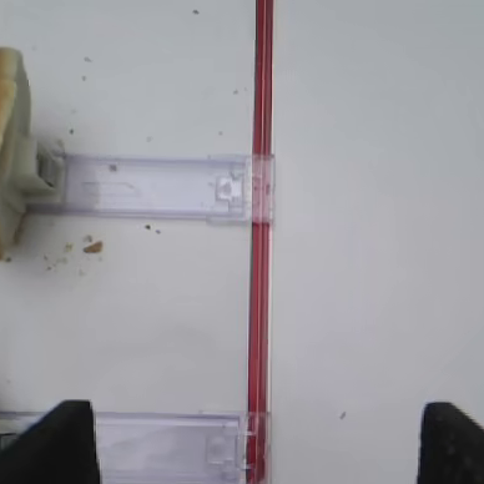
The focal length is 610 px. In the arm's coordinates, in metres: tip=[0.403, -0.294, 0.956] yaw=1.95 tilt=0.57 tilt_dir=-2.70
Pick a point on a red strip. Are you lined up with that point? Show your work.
Red strip: at (262, 115)
Going straight down, the gripper lands at: (270, 418)
Offset right in the picture ≈ -0.004 m
Offset up in the picture ≈ 0.170 m
Picture right, in the arm's axes = (cos(yaw), sin(yaw)) = (cos(1.95), sin(1.95)) = (-0.370, 0.929)
Picture up, in the arm's axes = (-sin(yaw), cos(yaw)) = (-0.929, -0.370)
Move = offset right × picture right + offset up × picture up = -0.004 × (-0.370, 0.929) + 0.170 × (-0.929, -0.370) = (-0.156, -0.067) m
New position = tip + move = (0.403, -0.294) + (-0.156, -0.067) = (0.247, -0.361) m
Distance to move = √((-0.156)² + (-0.067)²) = 0.170 m
Lined up (within 0.02 m)? 0.170 ≥ 0.02, so no
